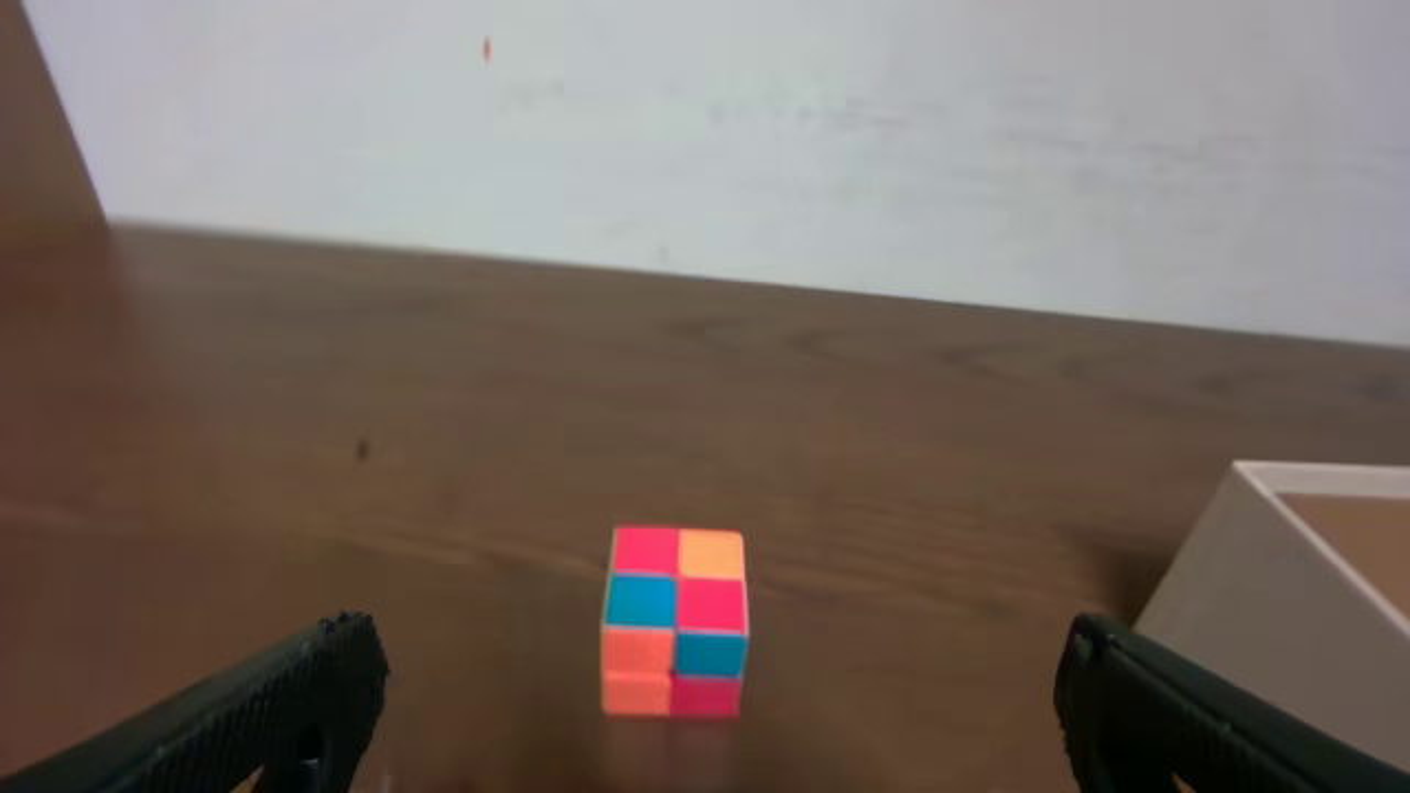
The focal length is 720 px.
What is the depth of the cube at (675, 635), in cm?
26.1
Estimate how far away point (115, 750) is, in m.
0.061
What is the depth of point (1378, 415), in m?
0.510
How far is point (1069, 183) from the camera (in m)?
0.555
